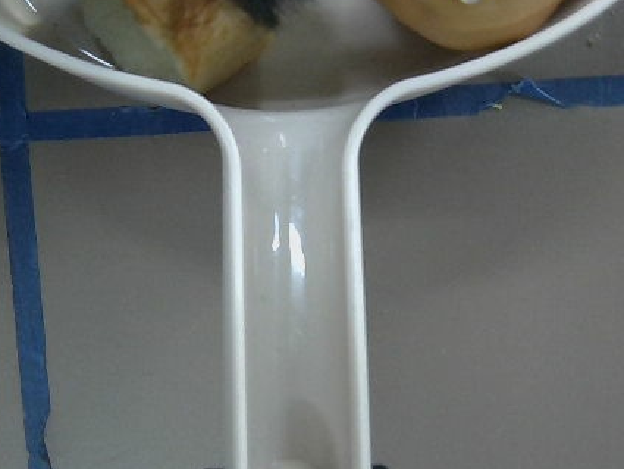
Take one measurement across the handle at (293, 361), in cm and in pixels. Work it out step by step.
True span ≈ 2.9 cm
Opposite edges: (226, 362), (364, 360)
Span in pixels = √((364 − 226)² + (362 − 360)²) = 138 px
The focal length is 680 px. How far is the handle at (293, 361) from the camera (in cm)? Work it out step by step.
Distance from the camera = focal length × true span ÷ span in pixels = 680 × 2.9 ÷ 138 = 14.3 cm
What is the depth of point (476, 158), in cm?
23.0
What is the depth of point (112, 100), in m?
0.23
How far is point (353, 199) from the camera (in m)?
0.14
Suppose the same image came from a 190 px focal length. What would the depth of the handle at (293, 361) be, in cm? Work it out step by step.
Distance from the camera = focal length × true span ÷ span in pixels = 190 × 2.9 ÷ 138 = 4.0 cm
